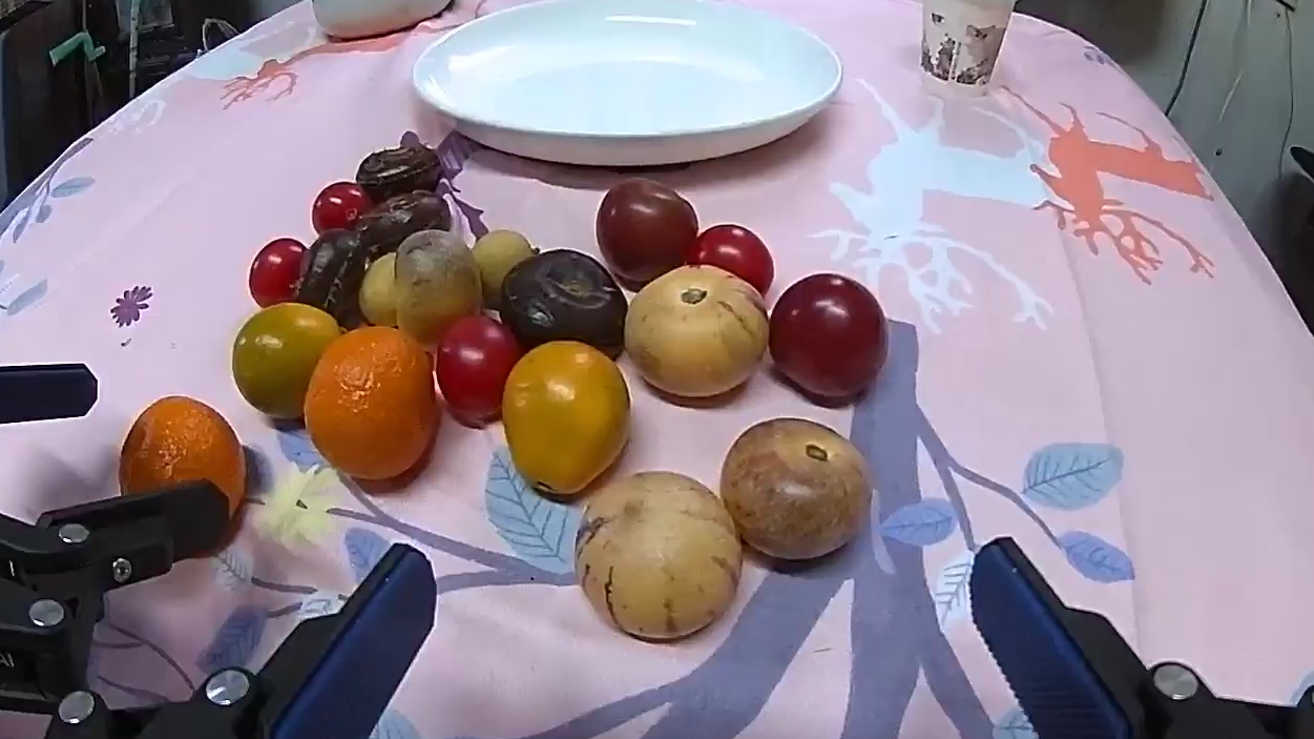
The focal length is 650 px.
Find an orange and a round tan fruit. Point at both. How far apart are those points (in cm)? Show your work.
Orange: pixel (372, 409), depth ≈ 16.0 cm
Round tan fruit: pixel (658, 551), depth ≈ 14.1 cm
Gap across the image ≈ 8.6 cm
Depth gap = 16.0 - 14.1 = 1.9 cm
Distance = √(gap across the image² + depth gap²) = √(8.6² + 1.9²) = 8.8 cm
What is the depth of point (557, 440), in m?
0.167
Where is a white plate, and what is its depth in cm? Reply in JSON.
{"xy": [587, 77], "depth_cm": 37.9}
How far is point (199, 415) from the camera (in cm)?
15.2
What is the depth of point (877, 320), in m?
0.201
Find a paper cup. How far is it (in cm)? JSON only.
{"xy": [966, 11], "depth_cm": 36.2}
